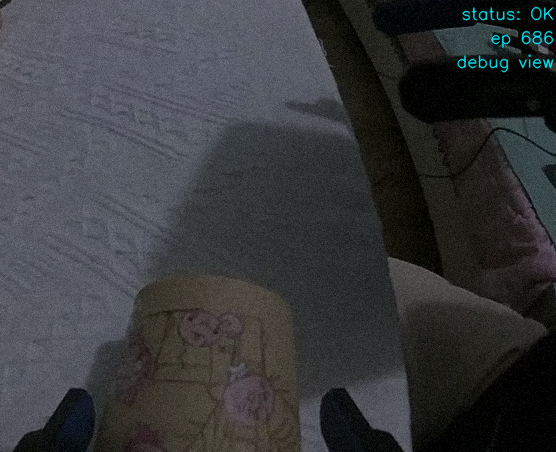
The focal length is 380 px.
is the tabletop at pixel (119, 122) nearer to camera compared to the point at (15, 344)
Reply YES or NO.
NO.
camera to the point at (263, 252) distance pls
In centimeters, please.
17 centimeters.
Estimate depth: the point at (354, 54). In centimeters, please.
135 centimeters.
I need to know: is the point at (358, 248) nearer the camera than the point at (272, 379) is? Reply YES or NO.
NO.
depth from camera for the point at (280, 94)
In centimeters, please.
21 centimeters.
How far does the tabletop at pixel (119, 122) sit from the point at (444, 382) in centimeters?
34 centimeters.
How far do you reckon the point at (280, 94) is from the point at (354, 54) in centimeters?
132 centimeters.
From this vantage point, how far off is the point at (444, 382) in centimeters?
31 centimeters.
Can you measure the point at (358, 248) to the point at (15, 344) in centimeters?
17 centimeters.
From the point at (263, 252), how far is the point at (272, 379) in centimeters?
8 centimeters.
